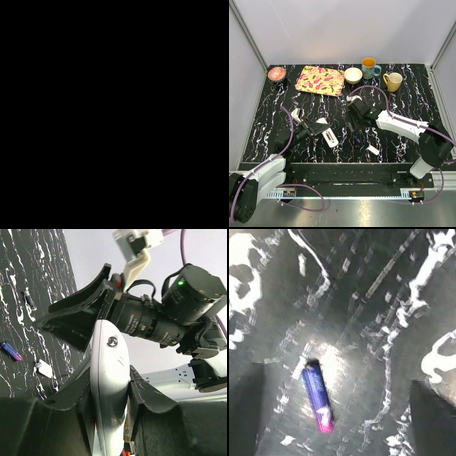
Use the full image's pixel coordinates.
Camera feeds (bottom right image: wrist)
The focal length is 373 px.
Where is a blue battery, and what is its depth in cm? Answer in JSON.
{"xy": [316, 396], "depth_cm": 22.6}
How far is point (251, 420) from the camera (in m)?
0.124
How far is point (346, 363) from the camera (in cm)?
22.8
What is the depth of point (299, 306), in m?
0.218
